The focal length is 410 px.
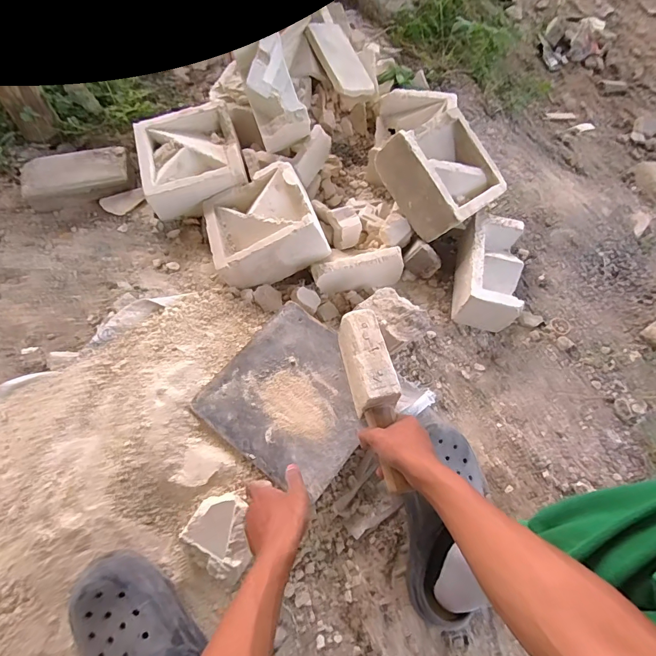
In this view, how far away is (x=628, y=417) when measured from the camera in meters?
0.715

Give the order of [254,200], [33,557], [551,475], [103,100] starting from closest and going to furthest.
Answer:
[33,557]
[551,475]
[254,200]
[103,100]

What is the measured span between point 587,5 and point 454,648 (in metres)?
2.127

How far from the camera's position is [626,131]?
4.469ft

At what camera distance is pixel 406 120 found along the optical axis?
38.07 inches

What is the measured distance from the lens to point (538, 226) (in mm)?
882

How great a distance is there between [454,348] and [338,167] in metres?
0.504

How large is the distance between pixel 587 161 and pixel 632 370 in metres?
0.763

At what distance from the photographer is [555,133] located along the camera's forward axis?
50.17 inches

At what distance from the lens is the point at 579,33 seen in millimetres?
1494

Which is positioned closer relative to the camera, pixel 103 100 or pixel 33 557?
pixel 33 557

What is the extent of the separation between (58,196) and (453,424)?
0.893m

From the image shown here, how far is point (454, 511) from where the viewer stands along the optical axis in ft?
1.380

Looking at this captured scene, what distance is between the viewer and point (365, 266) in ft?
2.482

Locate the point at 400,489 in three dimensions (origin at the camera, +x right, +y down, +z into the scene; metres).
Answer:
(0.092, 0.204, 0.521)

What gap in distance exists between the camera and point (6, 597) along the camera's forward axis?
21.04 inches

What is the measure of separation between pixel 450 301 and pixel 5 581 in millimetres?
821

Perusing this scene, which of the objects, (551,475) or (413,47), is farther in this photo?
(413,47)

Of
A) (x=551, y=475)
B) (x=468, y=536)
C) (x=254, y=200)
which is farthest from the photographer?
(x=254, y=200)

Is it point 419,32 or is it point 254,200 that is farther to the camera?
point 419,32

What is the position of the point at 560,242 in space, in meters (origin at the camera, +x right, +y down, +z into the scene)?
(0.492, -0.181, 0.873)

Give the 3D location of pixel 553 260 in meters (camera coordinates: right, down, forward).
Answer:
(0.470, -0.140, 0.857)

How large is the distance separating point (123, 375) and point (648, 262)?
1.065 metres
